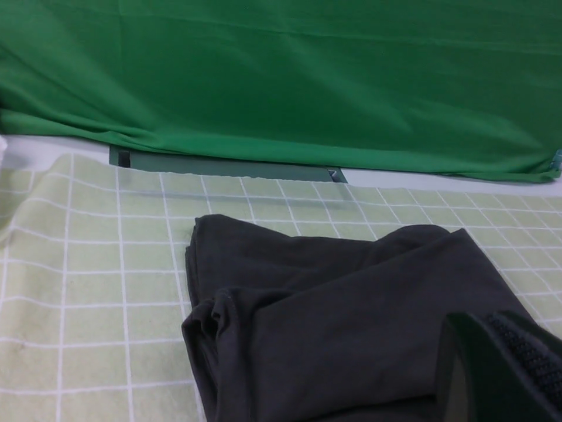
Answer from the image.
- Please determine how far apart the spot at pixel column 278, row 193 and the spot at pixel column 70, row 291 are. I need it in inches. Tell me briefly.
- Straight line: 10.7 inches.
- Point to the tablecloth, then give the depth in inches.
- column 78, row 282, 17.6 inches
